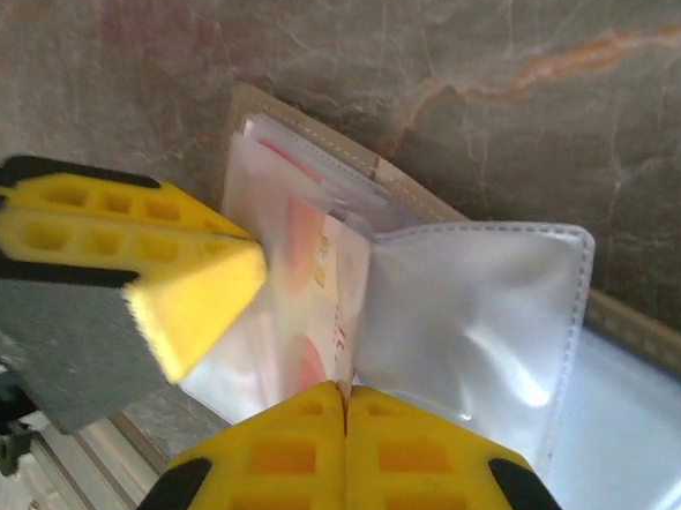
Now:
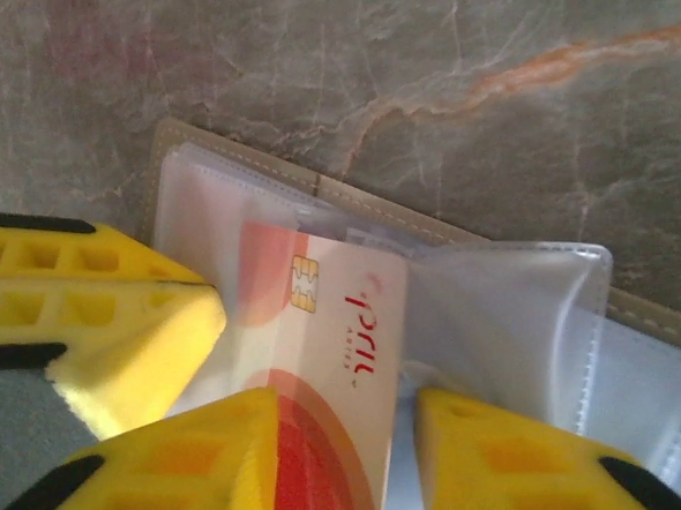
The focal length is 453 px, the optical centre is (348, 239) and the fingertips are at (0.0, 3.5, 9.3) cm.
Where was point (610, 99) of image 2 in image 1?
[649, 86]
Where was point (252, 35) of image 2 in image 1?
[317, 14]
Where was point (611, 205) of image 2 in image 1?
[642, 181]
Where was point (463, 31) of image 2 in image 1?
[517, 18]
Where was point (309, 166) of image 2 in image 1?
[362, 138]
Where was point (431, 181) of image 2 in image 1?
[477, 154]
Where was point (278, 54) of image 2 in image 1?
[341, 33]
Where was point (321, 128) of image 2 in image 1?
[378, 103]
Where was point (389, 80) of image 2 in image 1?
[445, 60]
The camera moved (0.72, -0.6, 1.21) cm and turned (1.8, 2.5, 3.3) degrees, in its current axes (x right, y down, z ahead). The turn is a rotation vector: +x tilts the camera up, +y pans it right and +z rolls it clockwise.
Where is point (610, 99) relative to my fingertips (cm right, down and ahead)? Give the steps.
Same point in image 1: (649, 86)
Lens distortion: small, but the point shifts too little to triangulate reliably
Depth ≈ 7.7 cm
Right of the camera = (x − centre x) × depth ÷ focal length = (610 − 348) × 7.7 ÷ 453 = 4.5 cm
Down from the camera = (y − centre y) × depth ÷ focal length = (99 − 239) × 7.7 ÷ 453 = -2.4 cm
From the fingertips = (right, down, depth) − fingertips = (4.5, -2.4, 7.7) − (0.0, 3.5, 9.3) = (4.5, -5.9, -1.6) cm
Is that point where the fingertips would close? no
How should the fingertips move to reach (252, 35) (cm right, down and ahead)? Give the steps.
Same point in image 1: (317, 14)
Lens distortion: small
Corrected for the turn = (317, 14) rotated by (-1.8, -2.5, -3.3) degrees = (285, 33)
Disparity in x = 285 − 252 = 33 px
Pixels from centre = 285 − 348 = -63 px
Depth = (focal length × move right − pixels from centre × move ahead) ÷ disparity = (453 × 0.72 − (-63) × 1.21) ÷ 33 = (326.16 − (-76.23)) ÷ 33 = 402.39 ÷ 33 = 12.2 cm
Right of the camera = (x − centre x) × depth ÷ focal length = (252 − 348) × 12.2 ÷ 453 = -2.6 cm
Down from the camera = (y − centre y) × depth ÷ focal length = (35 − 239) × 12.2 ÷ 453 = -5.5 cm
From the fingertips = (right, down, depth) − fingertips = (-2.6, -5.5, 12.2) − (0.0, 3.5, 9.3) = (-2.6, -9.0, 2.9) cm
Is that point where the fingertips would close? no
